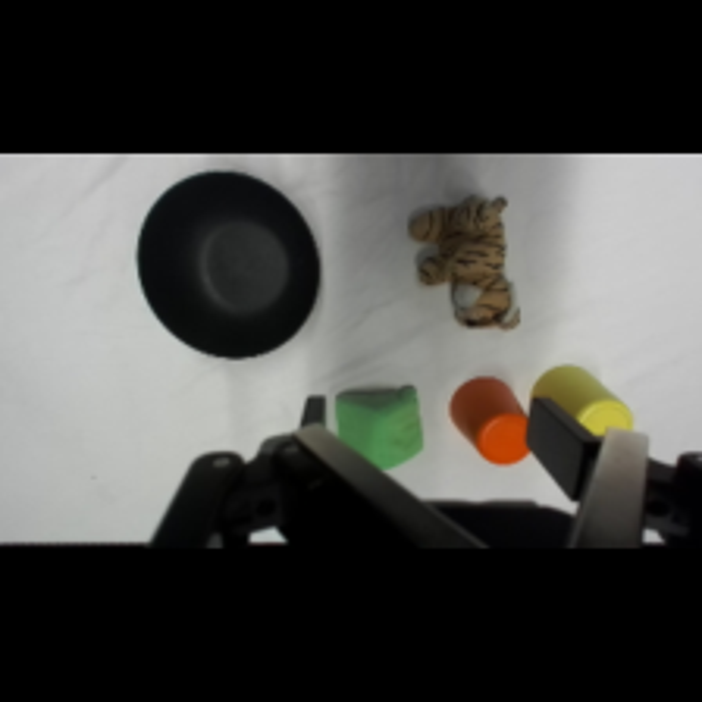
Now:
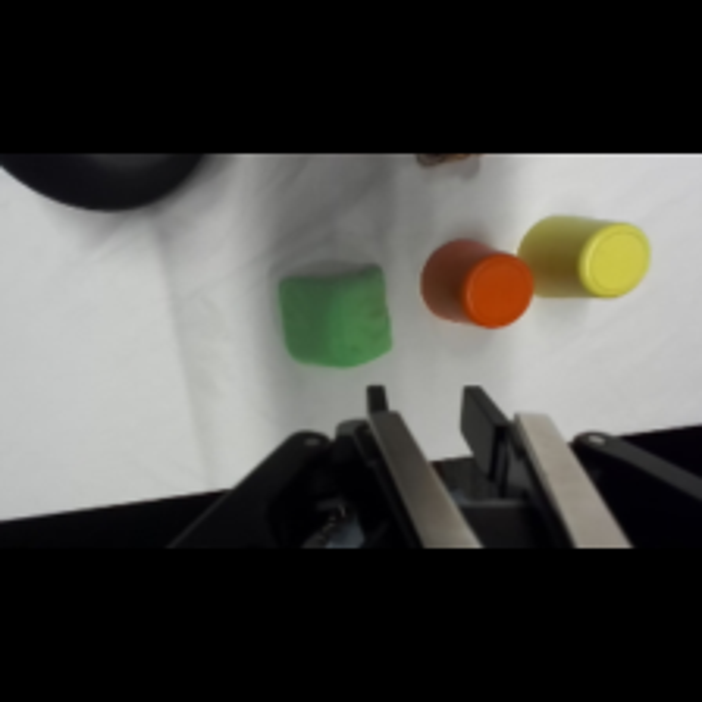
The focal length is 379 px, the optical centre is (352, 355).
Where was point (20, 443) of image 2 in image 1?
[134, 489]
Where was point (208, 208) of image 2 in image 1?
[292, 340]
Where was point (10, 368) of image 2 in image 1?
[137, 437]
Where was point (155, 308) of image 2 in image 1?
[243, 406]
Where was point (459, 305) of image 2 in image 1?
[475, 440]
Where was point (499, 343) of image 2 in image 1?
hidden
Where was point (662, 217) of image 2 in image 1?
[661, 374]
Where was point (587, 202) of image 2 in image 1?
[594, 357]
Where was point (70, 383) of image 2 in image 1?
[176, 452]
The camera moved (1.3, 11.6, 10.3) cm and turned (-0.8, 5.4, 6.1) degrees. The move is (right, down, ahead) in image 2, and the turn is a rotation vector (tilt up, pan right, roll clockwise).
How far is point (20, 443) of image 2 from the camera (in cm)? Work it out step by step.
Match in image 1: (134, 489)
Lens distortion: small
With the camera's turn undone = (134, 489) rotated by (0.8, -5.4, -6.1) degrees = (102, 516)
Disparity in x = 102 − 20 = 82 px
Pixels from centre = 102 − 352 = -250 px
Depth = (focal length × move right − pixels from centre × move ahead) ÷ disparity = (379 × 1.3 − (-250) × 10.3) ÷ 82 = (492.7 − (-2575)) ÷ 82 = 3067.7 ÷ 82 = 37.4 cm
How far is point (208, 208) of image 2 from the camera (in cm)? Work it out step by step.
Match in image 1: (292, 340)
Lens distortion: small
With the camera's turn undone = (292, 340) rotated by (0.8, -5.4, -6.1) degrees = (253, 343)
Disparity in y = 343 − 208 = 135 px
Pixels from centre = 343 − 355 = -12 px
Depth = (focal length × move down − pixels from centre × move ahead) ÷ disparity = (379 × 11.6 − (-12) × 10.3) ÷ 135 = (4396.4 − (-123.6)) ÷ 135 = 4520 ÷ 135 = 33.5 cm
